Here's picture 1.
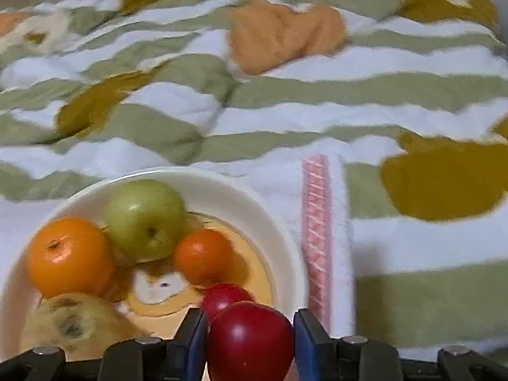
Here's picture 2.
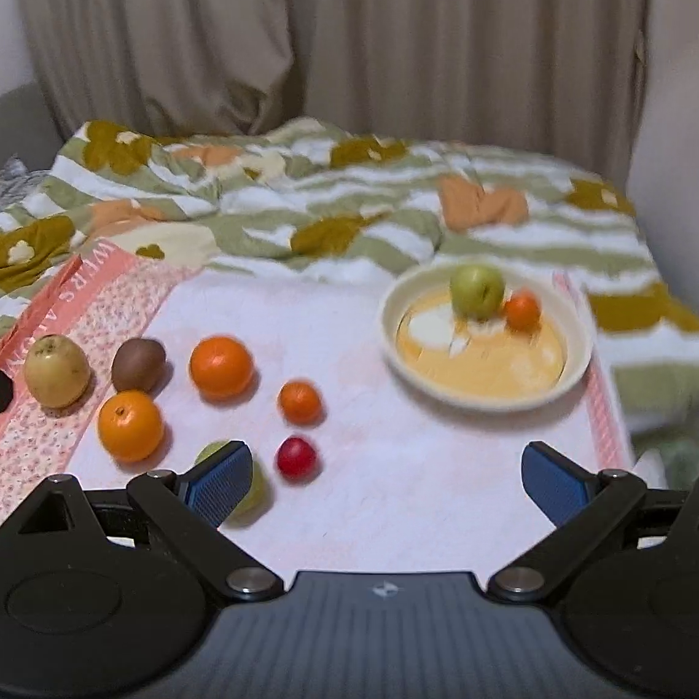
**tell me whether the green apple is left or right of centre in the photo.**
right

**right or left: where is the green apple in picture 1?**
left

